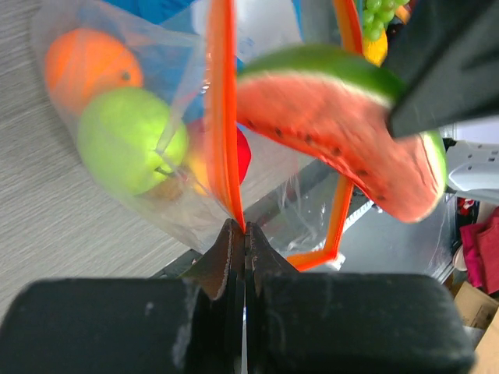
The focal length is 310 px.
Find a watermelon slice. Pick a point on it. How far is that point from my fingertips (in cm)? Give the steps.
Where the fingertips would meet: at (243, 226), depth ~ 14.9 cm
Watermelon slice: at (316, 99), depth ~ 14.5 cm
Ahead = object depth - fingertip depth = 14.5 - 14.9 = -0.4 cm
Right of the fingertips ~ 3.5 cm
Down from the fingertips ~ -6.1 cm
Distance = sqrt(ahead**2 + right**2 + down**2) = sqrt((-0.4)**2 + 3.5**2 + (-6.1)**2) = 7.0 cm
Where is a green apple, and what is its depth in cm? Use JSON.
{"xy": [132, 136], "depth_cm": 21.9}
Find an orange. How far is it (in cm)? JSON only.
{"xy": [89, 62], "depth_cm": 25.0}
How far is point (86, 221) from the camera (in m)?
0.326
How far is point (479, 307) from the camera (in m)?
1.129
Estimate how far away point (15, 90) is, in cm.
26.8
